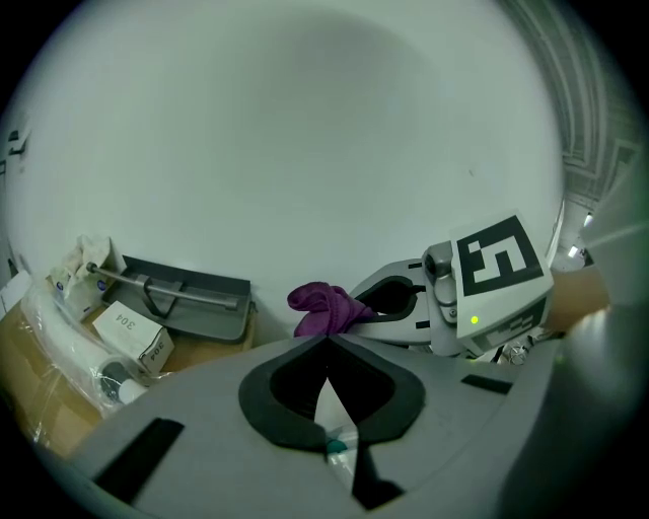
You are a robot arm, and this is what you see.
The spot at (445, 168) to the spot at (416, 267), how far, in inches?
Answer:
9.8 in
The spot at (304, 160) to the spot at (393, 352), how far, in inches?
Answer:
9.4 in
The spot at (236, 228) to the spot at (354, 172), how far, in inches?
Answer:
8.0 in
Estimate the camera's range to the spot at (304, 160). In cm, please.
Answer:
19.7 cm
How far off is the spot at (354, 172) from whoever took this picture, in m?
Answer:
0.217 m
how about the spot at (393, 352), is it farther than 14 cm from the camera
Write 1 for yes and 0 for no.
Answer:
0
